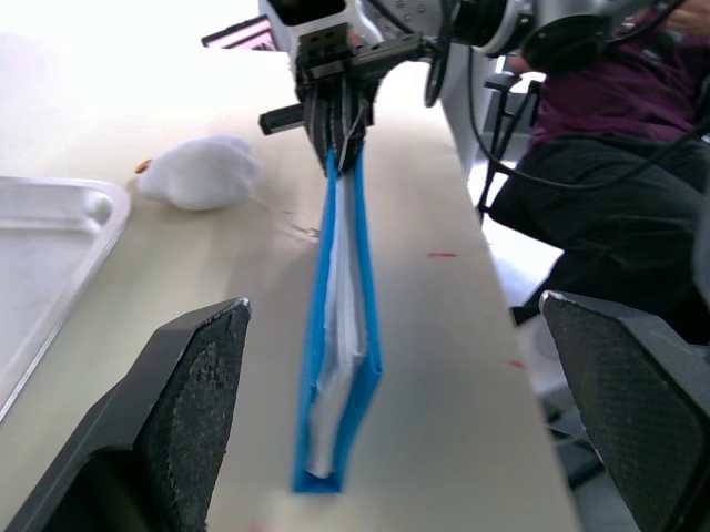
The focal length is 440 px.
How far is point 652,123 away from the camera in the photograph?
0.872 meters

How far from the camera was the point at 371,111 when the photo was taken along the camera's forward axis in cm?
27.0

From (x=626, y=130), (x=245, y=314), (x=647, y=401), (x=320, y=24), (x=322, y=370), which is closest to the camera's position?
(x=647, y=401)

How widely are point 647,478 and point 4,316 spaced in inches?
12.23

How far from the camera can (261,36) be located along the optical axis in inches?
38.51

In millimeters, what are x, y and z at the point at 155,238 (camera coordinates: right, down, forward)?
(-143, -19, 309)

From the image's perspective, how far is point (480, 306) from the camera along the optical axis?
0.270 metres

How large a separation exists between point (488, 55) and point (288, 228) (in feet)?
0.704

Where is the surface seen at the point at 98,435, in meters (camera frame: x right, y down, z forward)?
(-0.034, 0.022, 0.057)

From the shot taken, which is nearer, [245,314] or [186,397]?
[186,397]

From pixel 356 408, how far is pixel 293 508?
6.5cm

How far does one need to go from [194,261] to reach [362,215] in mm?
149

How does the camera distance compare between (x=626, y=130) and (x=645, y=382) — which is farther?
(x=626, y=130)

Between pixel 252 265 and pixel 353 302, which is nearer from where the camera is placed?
pixel 353 302

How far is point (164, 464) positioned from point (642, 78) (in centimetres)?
110.5

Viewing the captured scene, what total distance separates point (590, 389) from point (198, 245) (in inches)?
10.81

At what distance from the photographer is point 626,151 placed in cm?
84.1

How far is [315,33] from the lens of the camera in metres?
0.256

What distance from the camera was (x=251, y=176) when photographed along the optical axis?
0.339m

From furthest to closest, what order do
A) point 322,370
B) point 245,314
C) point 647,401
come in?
1. point 322,370
2. point 245,314
3. point 647,401

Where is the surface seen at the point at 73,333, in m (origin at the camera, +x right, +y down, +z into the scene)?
(-0.159, 0.038, 0.242)

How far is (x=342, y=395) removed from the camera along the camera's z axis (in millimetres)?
143

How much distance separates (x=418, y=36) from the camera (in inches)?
9.89
